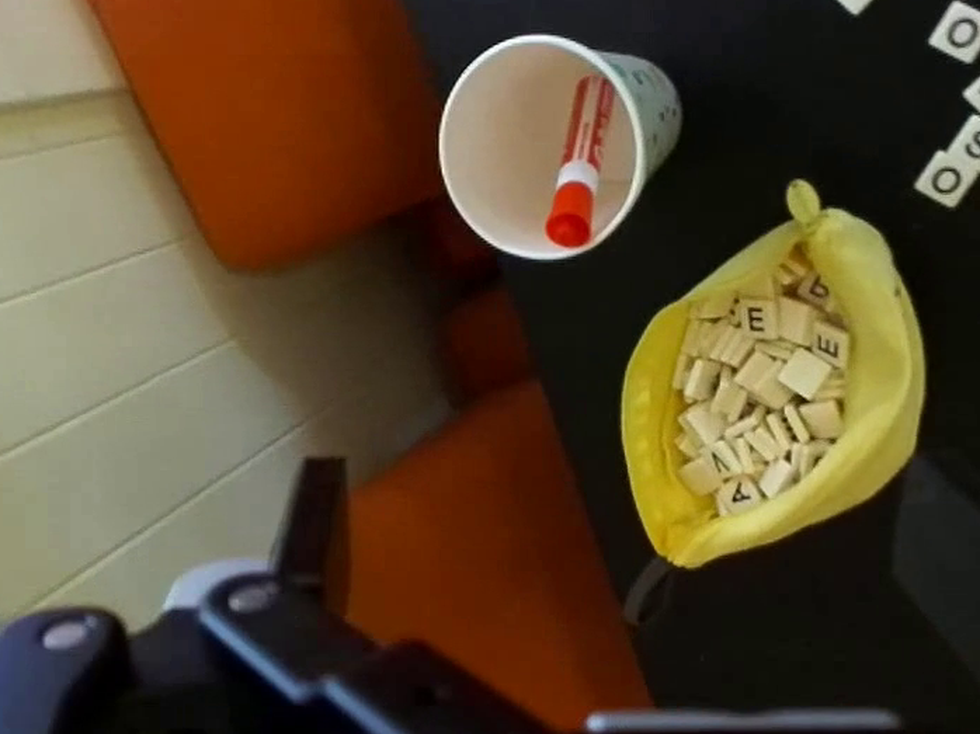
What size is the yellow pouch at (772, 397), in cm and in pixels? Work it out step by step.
True span ~ 16.8 cm
Endpoints: (643, 523), (899, 275)
Apparent span = sqrt((899 - 643)**2 + (523 - 275)**2) = 356 px
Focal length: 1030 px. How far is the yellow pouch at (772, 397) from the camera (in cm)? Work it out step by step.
Depth = focal length * true span / apparent span = 1030 * 16.8 / 356 = 48.6 cm
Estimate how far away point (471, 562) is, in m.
0.76
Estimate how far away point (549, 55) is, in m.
0.42
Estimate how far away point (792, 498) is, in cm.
47.4
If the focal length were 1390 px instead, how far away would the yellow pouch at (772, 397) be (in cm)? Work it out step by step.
Depth = focal length * true span / apparent span = 1390 * 16.8 / 356 = 65.6 cm
